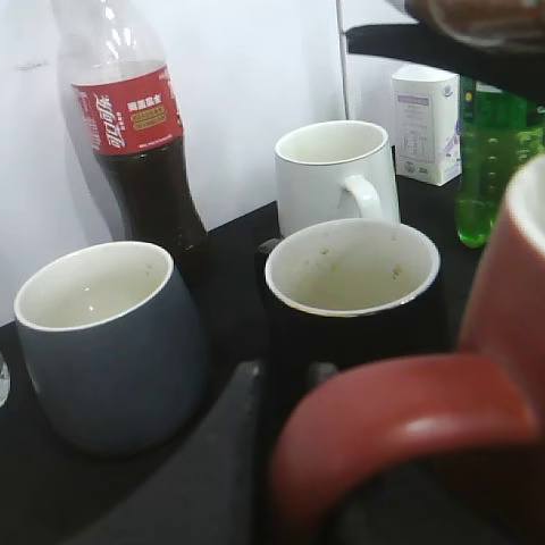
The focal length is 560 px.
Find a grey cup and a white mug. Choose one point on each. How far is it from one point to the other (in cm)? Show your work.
Grey cup: pixel (115, 342), depth ≈ 25.0 cm
White mug: pixel (335, 170), depth ≈ 35.7 cm
Gap across the image ≈ 14.4 cm
Depth gap = 35.7 − 25.0 = 10.7 cm
Straight-line distance = √(gap across the image² + depth gap²) = √(14.4² + 10.7²) = 17.9 cm
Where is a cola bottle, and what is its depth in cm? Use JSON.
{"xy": [142, 149], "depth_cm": 34.8}
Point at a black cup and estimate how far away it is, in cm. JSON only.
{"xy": [352, 295], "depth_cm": 29.8}
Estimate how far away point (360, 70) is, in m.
0.520
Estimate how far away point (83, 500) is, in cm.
26.1
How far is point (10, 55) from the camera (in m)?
0.351
